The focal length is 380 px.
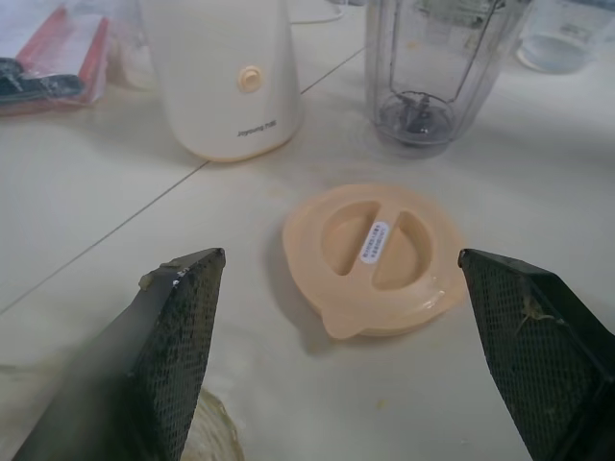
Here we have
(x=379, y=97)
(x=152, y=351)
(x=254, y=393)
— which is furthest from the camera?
(x=379, y=97)

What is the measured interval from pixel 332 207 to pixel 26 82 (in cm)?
35.4

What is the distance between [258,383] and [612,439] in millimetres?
202

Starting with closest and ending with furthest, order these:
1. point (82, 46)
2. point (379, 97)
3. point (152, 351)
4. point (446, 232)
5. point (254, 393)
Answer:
point (152, 351), point (254, 393), point (446, 232), point (379, 97), point (82, 46)

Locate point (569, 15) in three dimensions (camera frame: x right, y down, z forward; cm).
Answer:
(31.4, -26.0, 44.5)

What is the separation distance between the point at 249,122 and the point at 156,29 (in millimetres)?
99

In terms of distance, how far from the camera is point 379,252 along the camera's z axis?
265 millimetres

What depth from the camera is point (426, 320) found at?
24.0 centimetres

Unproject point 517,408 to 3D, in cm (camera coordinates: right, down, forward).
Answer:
(4.1, 3.4, 7.3)

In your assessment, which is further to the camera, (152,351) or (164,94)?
(164,94)

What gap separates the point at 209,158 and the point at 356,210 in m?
0.148

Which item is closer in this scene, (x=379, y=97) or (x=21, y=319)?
(x=21, y=319)

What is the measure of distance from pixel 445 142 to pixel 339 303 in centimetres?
20.4

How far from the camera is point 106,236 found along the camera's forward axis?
31.0 cm

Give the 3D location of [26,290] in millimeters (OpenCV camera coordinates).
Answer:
(-207, 43, 276)

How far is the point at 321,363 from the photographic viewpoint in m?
0.237

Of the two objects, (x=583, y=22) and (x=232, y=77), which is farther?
(x=583, y=22)

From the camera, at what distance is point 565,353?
0.201 ft

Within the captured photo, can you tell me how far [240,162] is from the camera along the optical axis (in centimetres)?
36.5

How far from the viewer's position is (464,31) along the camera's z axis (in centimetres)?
25.4

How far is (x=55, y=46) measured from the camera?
422 millimetres

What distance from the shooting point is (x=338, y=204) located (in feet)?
0.987

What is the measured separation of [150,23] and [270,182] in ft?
0.510
